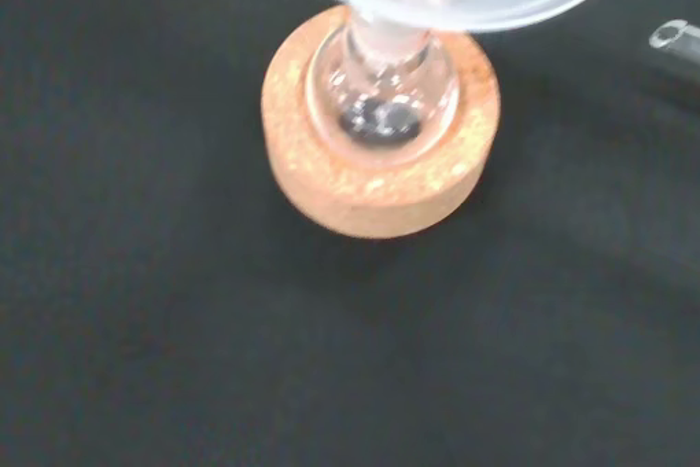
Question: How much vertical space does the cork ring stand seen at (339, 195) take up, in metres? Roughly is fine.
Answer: 0.03 metres

